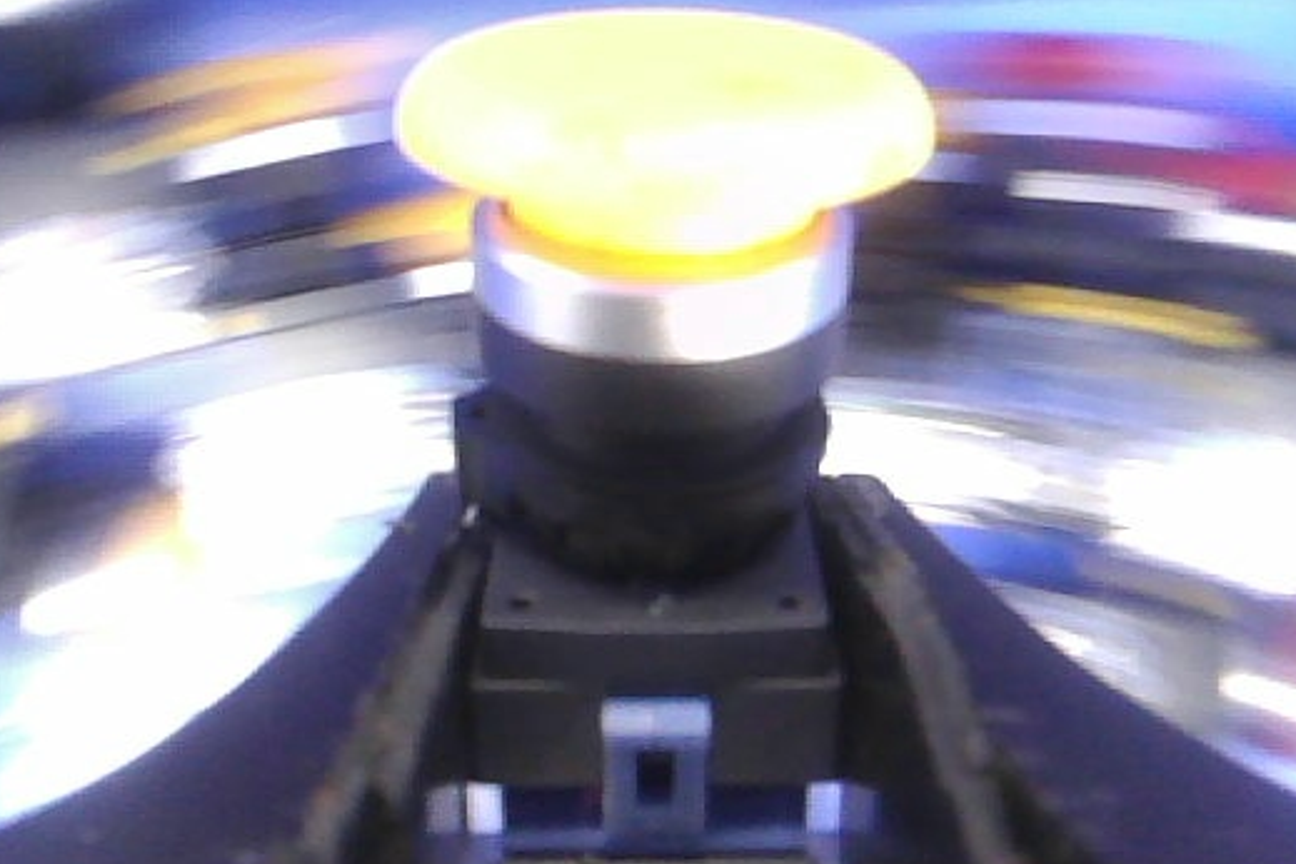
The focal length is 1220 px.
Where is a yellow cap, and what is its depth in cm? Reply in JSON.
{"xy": [635, 133], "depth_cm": 8.9}
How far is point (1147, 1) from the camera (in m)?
0.25
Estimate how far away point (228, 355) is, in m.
0.22
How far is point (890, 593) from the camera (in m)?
0.09
